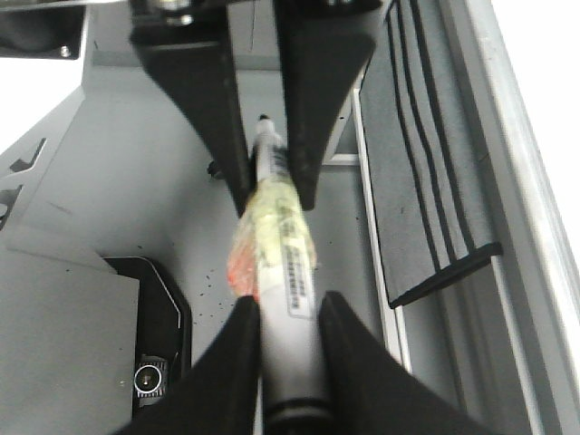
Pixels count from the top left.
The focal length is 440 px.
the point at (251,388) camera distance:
86 millimetres
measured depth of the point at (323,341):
104 millimetres
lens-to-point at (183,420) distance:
65 millimetres
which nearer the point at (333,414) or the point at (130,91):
The point at (333,414)
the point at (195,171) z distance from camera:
1164 millimetres
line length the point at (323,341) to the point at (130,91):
1268 millimetres
